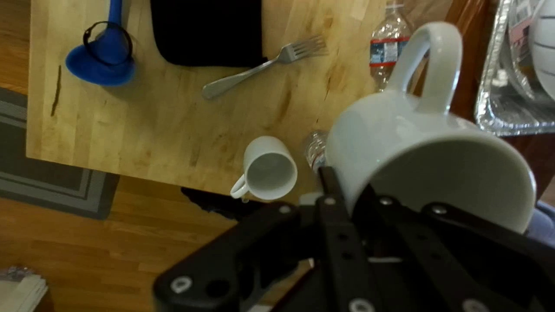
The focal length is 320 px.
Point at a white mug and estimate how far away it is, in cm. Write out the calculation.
Location: (269, 178)
Edges: (243, 163), (295, 182)
Apparent size = √((295 - 243)² + (182 - 163)²) = 55 px
Physical size ≈ 8.6 cm
Distance from the camera = focal length · physical size / apparent size = 320 · 8.6 / 55 = 50.0 cm
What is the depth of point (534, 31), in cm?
36.2
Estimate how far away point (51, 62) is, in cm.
47.1
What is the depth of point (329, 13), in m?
0.498
